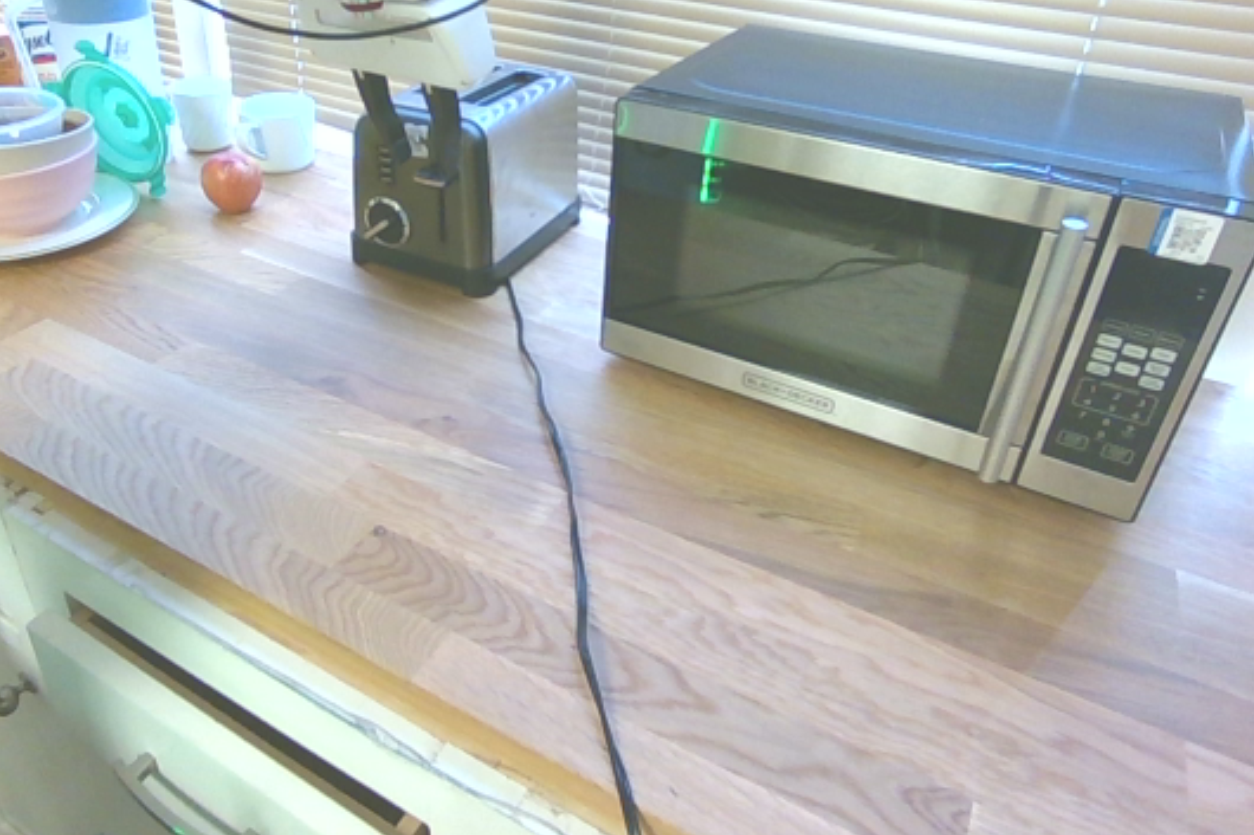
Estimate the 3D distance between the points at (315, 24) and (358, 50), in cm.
5.1
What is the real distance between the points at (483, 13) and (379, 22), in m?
0.095
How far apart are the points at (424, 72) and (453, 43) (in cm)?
5.7
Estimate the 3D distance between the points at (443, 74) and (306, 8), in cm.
15.7
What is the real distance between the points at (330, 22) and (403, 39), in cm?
8.9
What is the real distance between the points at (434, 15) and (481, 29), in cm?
4.0
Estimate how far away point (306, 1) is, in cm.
79.6
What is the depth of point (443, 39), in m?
0.709
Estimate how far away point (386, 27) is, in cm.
75.1
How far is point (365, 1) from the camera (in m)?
0.728
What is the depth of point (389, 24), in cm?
74.7
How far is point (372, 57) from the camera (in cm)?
78.3
